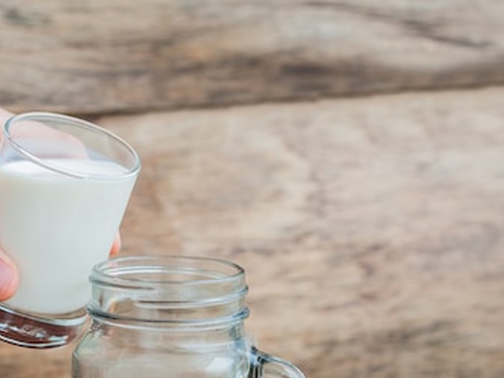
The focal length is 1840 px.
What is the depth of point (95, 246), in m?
0.774
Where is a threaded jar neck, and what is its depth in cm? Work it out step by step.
Pixel: (169, 292)
Opposite edges: (92, 289), (245, 294)
Size in pixels = √((245 - 92)² + (294 - 289)²) = 153 px
Real size ≈ 6.4 cm
Depth = focal length · real size / size in pixels = 1840 · 6.4 / 153 = 77.0 cm
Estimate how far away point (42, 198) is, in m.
0.756
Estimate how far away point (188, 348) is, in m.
0.770
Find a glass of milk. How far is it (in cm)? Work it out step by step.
Pixel: (53, 222)
Opposite edges: (23, 345), (77, 119)
Size in pixels = √((77 - 23)² + (345 - 119)²) = 232 px
Real size ≈ 9.7 cm
Depth = focal length · real size / size in pixels = 1840 · 9.7 / 232 = 76.9 cm
